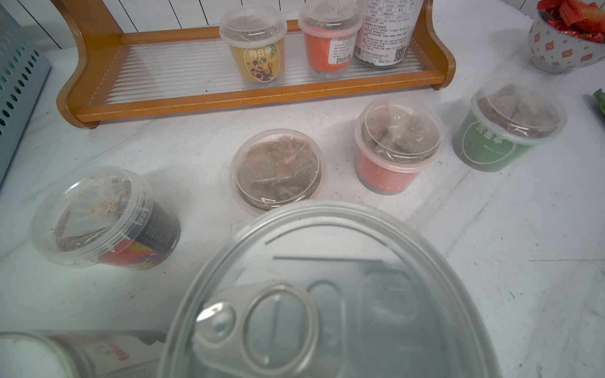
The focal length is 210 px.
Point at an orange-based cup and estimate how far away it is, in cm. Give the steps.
Location: (400, 137)
Opposite edges: (358, 147), (443, 144)
Apparent span = sqrt((443 - 358)**2 + (147 - 144)**2) = 85 px
Real span ~ 6.6 cm
Distance = focal length * real span / apparent span = 210 * 6.6 / 85 = 16.3 cm
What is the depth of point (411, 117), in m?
0.18
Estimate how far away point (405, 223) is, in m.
0.20
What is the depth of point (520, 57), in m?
0.33
